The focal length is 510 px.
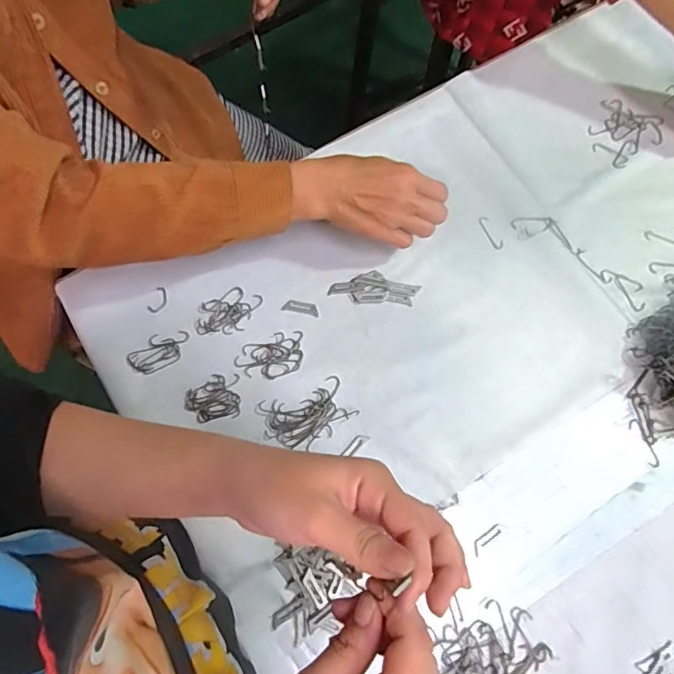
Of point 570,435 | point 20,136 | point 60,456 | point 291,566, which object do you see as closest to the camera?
point 60,456

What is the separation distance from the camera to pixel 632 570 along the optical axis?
0.431 metres

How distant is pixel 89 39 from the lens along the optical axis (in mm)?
496

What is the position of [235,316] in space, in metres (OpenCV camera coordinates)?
(-0.098, -0.020, 0.492)

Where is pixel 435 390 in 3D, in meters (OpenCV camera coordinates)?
(0.092, 0.051, 0.476)

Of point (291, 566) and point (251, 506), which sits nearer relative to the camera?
point (251, 506)

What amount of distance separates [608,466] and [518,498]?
0.294 feet

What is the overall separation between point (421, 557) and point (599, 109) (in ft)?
1.906

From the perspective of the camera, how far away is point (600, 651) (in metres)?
0.411

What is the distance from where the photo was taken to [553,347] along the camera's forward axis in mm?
491

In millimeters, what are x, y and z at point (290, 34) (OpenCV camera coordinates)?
(-153, -984, 1651)

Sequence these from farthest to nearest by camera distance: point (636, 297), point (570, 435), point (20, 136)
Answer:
point (636, 297) > point (570, 435) > point (20, 136)

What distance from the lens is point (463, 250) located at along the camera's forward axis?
525mm

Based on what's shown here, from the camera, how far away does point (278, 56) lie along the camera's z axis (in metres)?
1.698

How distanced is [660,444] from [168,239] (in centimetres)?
47.5

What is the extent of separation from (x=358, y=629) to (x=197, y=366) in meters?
0.303

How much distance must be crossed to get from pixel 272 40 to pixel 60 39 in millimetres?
1397

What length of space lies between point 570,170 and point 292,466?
0.483 m

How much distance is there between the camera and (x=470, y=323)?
496 millimetres

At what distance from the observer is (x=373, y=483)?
24.9 cm

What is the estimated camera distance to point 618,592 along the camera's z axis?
0.425 metres

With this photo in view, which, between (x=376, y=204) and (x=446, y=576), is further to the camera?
(x=376, y=204)

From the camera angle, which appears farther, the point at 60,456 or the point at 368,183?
the point at 368,183
